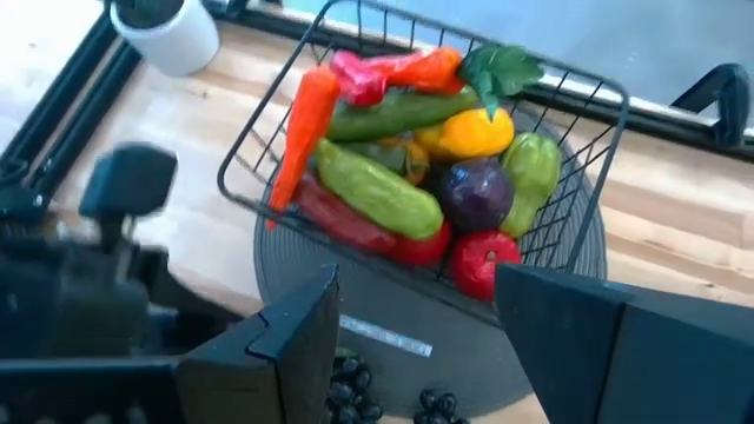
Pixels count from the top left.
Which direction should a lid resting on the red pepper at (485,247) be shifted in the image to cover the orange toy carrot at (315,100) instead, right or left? left
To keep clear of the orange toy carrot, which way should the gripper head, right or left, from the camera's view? right
